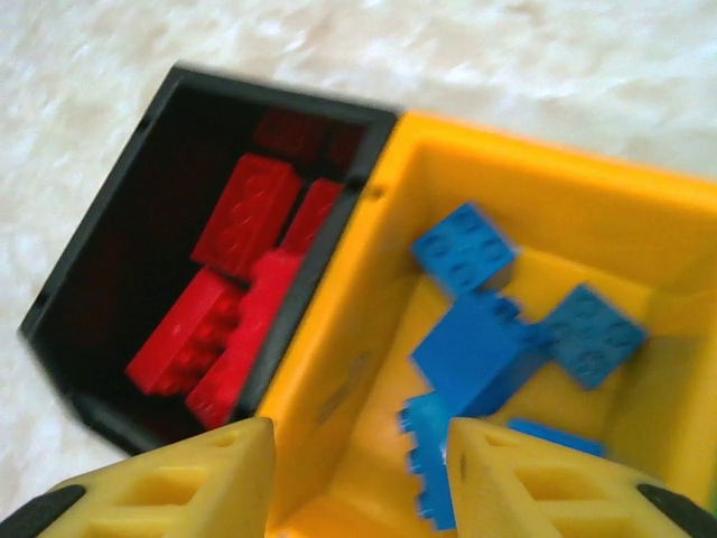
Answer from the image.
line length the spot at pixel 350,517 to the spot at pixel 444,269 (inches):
4.5
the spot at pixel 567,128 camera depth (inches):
8.9
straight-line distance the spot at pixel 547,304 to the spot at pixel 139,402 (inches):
8.0
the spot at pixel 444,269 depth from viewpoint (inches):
7.1
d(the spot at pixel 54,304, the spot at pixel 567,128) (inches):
10.1
